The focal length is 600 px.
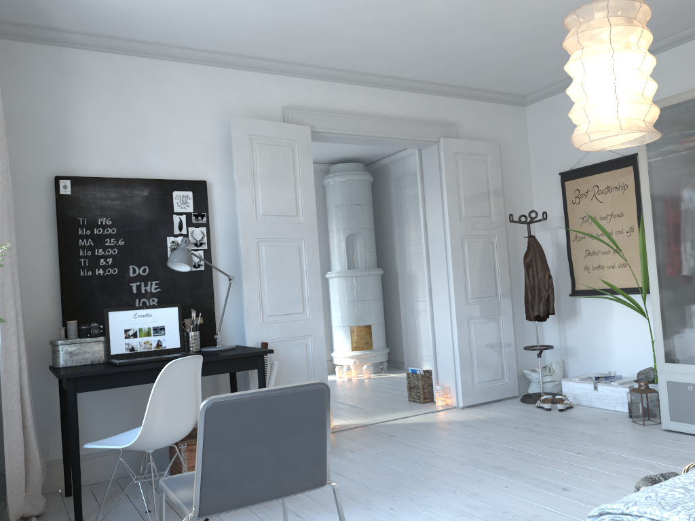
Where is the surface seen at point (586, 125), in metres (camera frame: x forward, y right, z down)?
(2.38, 0.94, -0.58)

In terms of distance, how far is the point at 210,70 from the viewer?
14.1 feet

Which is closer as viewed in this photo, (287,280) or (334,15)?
(334,15)

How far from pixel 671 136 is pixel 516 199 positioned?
2414 mm

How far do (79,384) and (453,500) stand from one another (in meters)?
1.98

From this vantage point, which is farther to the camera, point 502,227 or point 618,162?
point 502,227

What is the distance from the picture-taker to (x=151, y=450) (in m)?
2.79

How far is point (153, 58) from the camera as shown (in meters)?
4.10

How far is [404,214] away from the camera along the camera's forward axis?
7.77 meters

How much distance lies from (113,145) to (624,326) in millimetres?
4212

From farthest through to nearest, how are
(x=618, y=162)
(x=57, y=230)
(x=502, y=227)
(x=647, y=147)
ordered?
(x=647, y=147) > (x=502, y=227) > (x=618, y=162) > (x=57, y=230)

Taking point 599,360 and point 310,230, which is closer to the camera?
point 310,230

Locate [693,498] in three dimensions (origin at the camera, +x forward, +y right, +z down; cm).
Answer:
(124, 71, 47)

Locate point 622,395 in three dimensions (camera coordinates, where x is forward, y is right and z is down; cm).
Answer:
(462, 211, 95)

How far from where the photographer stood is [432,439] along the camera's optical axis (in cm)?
419

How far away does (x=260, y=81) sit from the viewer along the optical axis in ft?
14.7

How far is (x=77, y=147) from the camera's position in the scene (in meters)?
3.83

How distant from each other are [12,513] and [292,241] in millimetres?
2388

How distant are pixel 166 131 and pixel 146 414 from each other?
218 cm

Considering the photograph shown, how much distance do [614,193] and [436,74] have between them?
178 cm

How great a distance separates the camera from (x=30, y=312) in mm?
3637

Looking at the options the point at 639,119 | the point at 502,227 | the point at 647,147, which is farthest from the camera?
the point at 647,147

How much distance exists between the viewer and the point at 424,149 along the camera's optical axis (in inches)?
215
